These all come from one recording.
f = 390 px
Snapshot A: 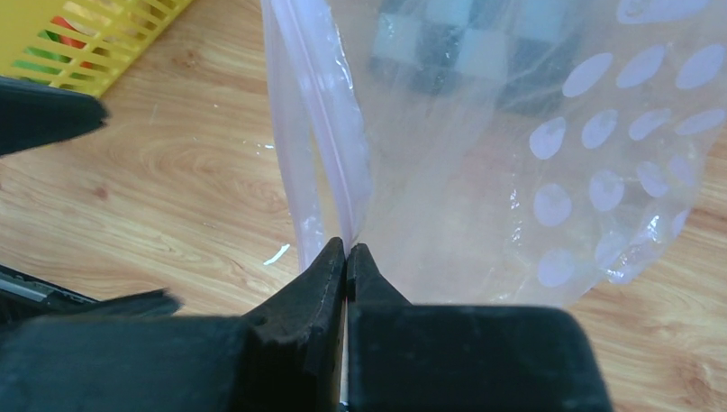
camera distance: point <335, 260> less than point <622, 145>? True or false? True.
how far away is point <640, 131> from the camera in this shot It's roughly 30.8 cm from the lens.
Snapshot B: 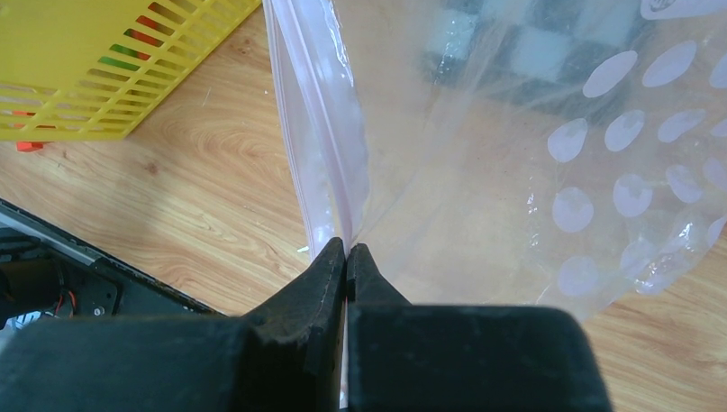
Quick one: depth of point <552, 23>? Roughly 29.1 cm from the viewpoint.
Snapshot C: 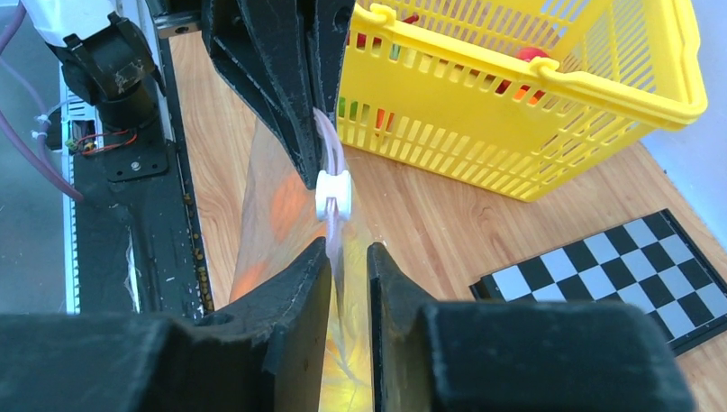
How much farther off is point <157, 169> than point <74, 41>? Around 11.3 cm deeper.
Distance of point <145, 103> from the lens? About 48.3 cm from the camera.
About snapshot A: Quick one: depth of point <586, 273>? Roughly 33.0 cm.
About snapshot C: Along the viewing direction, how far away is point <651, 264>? It's roughly 49.1 cm from the lens.
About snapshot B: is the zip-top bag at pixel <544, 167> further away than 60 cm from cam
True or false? False.
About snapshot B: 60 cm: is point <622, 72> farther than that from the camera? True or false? False.
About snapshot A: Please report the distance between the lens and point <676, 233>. Looks like 32.2 cm.
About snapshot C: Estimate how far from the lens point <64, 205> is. I'd say 44.7 cm.
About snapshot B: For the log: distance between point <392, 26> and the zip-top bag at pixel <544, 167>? Roughly 18.8 cm in a straight line.
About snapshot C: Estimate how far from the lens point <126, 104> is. 45.6 cm, roughly.
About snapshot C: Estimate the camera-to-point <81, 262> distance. 42.0 cm, roughly.
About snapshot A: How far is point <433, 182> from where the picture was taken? 34.6 cm, roughly.
